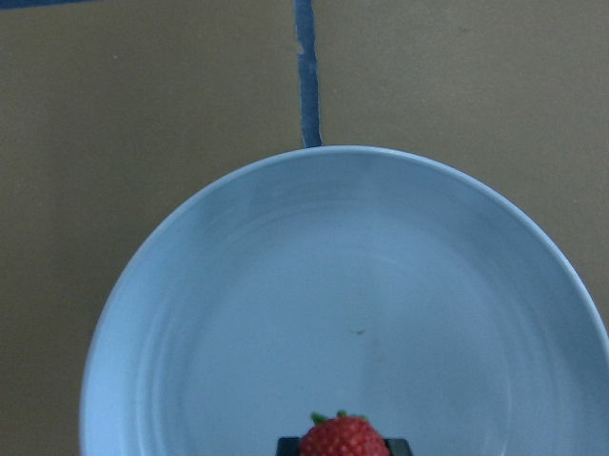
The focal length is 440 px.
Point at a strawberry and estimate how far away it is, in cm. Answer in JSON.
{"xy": [341, 436], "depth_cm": 12.8}
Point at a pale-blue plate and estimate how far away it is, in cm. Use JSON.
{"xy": [366, 280], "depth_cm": 19.1}
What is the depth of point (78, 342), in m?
0.198
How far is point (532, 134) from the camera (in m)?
0.207
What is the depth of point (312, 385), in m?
0.184
